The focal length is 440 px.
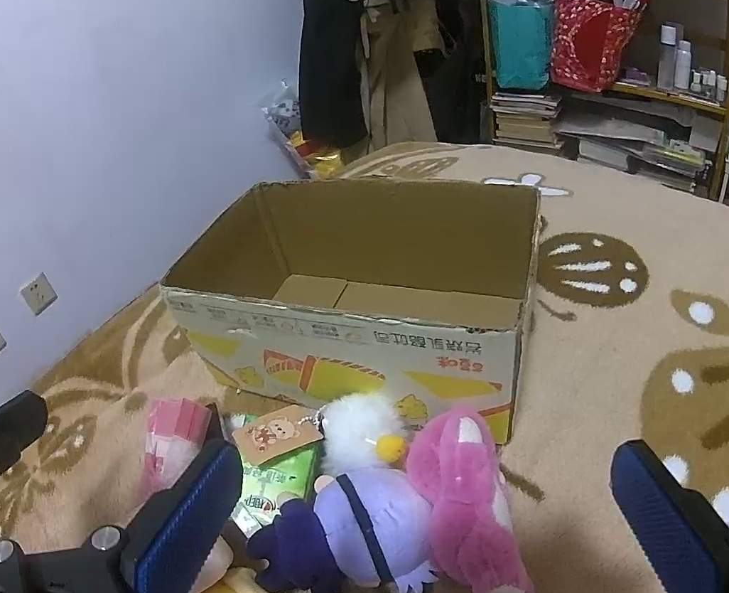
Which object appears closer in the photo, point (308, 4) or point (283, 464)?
point (283, 464)

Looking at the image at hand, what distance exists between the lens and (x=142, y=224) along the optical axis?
44.25 inches

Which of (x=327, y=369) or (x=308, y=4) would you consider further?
(x=308, y=4)

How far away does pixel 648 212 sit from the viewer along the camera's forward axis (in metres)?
0.42

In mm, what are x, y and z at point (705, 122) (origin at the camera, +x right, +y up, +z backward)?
(857, 472, -810)

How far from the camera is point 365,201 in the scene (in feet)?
1.13

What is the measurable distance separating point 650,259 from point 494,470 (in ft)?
0.97

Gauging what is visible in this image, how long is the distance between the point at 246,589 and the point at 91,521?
0.17 metres

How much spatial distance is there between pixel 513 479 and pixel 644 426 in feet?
0.32

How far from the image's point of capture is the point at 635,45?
2.890 ft

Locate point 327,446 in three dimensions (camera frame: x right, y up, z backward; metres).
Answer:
(-0.023, -0.088, -0.248)

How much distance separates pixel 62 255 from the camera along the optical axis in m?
0.97

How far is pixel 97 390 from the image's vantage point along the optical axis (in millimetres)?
390

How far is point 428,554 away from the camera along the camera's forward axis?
0.20 metres

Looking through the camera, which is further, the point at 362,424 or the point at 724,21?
the point at 724,21

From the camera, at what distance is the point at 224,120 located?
1.19 m

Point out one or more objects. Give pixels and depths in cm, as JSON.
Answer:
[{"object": "green packet", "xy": [273, 485], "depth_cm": 24.1}, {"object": "purple plush", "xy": [358, 528], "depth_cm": 19.7}, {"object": "pink packet", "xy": [173, 436], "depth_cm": 25.5}, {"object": "cluttered shelf", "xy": [614, 38], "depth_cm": 76.8}, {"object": "white fluffy plush", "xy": [358, 421], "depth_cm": 24.6}, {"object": "pink plush", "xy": [472, 500], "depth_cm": 18.6}]

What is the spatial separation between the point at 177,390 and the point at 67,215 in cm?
91.3
